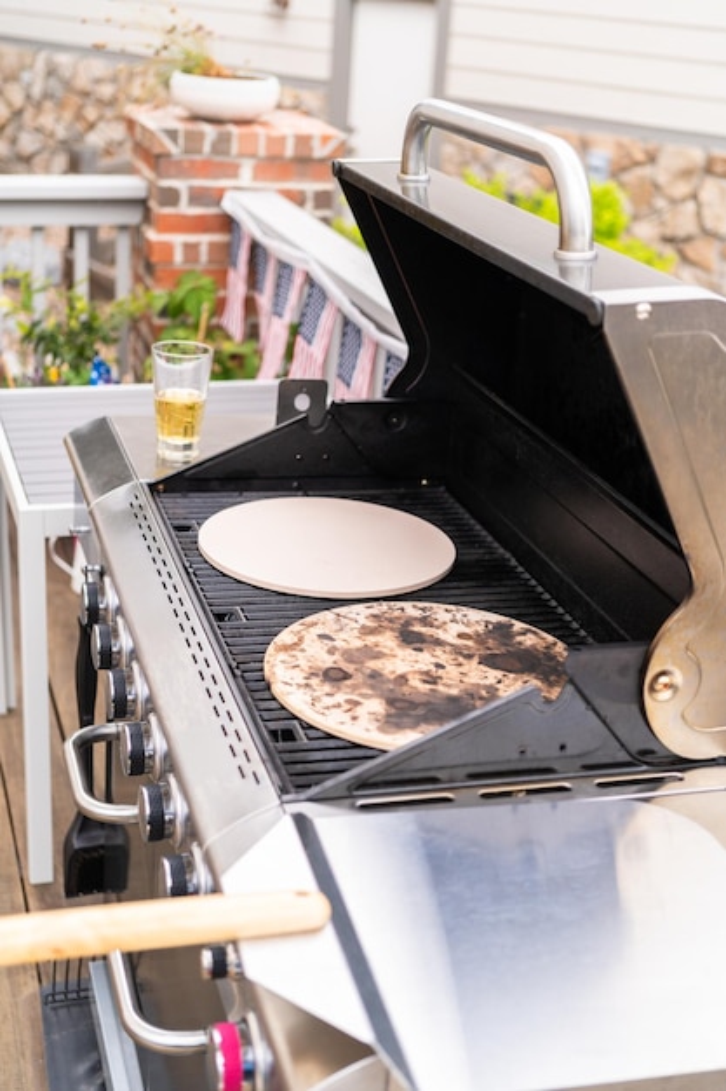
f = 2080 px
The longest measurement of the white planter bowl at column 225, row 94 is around 25 centimetres.
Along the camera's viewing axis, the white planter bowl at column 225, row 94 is 467 centimetres out.
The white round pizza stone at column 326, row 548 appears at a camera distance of 276 centimetres.
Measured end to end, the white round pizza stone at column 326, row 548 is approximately 34 centimetres.
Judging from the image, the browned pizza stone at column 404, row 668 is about 36 centimetres long.
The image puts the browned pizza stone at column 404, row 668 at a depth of 245 centimetres.
